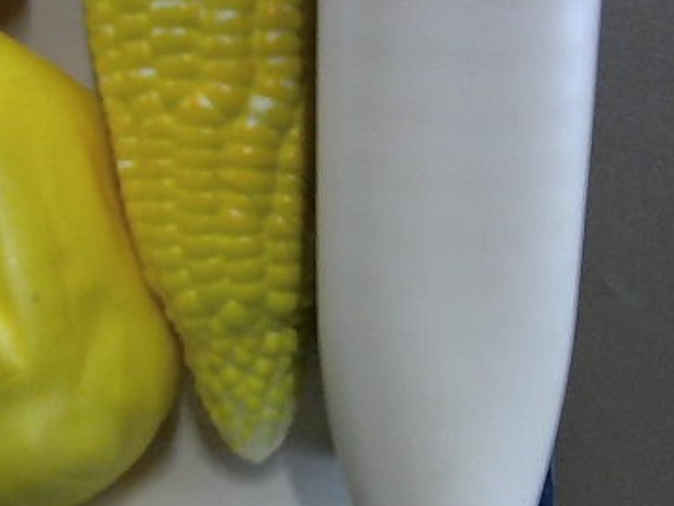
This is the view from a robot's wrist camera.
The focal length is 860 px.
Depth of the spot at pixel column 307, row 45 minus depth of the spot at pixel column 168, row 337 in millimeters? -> -23mm
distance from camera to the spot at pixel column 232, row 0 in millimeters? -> 142mm
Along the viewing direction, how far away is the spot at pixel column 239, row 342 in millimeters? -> 159mm
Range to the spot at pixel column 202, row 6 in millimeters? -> 143mm
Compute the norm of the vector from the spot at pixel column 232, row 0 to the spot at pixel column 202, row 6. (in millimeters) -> 5mm
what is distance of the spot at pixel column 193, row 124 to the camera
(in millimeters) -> 148mm
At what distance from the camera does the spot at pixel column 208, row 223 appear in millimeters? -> 152mm
